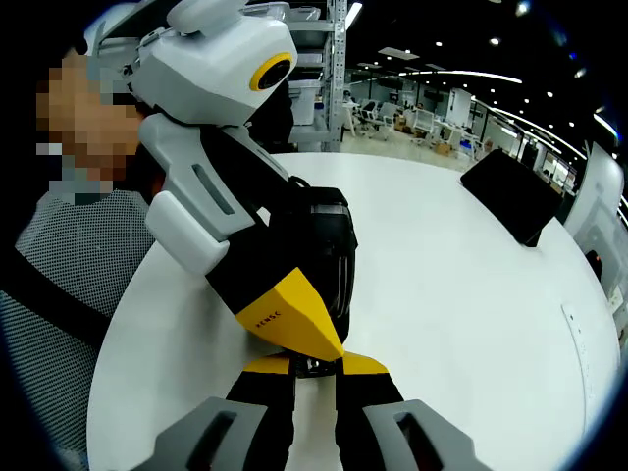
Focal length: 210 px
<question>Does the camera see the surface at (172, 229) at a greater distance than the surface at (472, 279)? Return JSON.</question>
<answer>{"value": false}</answer>
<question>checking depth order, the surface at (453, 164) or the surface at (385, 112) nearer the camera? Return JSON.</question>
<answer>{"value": "surface at (453, 164)"}</answer>
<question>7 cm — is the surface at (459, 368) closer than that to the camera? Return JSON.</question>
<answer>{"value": false}</answer>
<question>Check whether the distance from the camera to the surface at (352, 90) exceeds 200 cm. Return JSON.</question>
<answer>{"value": true}</answer>
